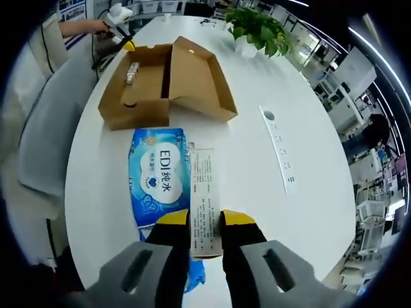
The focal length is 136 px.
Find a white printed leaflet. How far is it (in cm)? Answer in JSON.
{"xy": [204, 192], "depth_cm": 11.5}
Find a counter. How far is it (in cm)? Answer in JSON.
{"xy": [257, 160], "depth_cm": 31.7}
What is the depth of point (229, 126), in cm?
34.2
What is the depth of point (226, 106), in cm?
33.0
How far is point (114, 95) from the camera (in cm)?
27.0
